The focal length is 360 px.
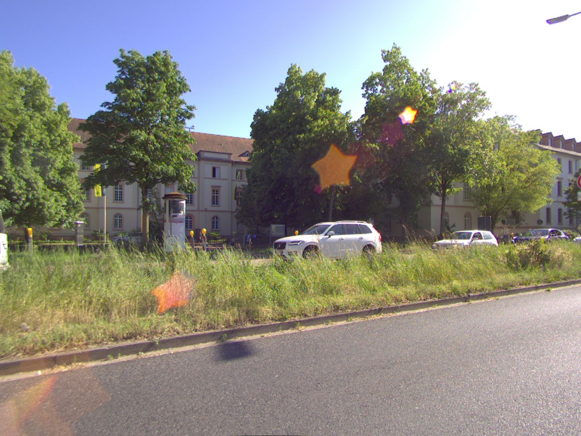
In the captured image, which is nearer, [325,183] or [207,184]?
[325,183]

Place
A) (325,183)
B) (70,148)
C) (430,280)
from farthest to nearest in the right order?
(70,148), (325,183), (430,280)

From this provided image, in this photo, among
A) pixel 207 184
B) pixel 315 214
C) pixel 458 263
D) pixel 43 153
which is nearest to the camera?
pixel 458 263

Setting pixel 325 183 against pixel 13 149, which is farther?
pixel 13 149

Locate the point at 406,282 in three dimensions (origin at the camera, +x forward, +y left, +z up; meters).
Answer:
(7.30, -2.31, -1.25)

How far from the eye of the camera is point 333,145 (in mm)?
30606

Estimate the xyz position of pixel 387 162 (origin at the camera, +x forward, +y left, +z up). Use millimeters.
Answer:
(28246, -7489, 4140)

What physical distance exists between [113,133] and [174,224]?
21.5 ft

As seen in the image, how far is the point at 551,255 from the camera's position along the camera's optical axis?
1090 centimetres

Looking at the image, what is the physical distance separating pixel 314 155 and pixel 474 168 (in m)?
15.6

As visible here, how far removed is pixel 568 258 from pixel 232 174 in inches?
2021

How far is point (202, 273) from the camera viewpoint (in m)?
5.12

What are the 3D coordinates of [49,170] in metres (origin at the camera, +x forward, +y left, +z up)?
(37.01, 25.82, 4.86)

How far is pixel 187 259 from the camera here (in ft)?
20.0

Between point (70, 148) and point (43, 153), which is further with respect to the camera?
point (70, 148)

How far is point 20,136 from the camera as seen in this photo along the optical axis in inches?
1262

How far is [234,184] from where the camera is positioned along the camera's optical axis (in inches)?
2037

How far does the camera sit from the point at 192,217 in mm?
55779

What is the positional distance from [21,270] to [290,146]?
92.3 feet

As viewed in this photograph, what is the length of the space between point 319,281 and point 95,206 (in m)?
51.4

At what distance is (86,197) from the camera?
49.4 metres

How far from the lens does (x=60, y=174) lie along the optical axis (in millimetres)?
39301

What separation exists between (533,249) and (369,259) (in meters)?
5.15
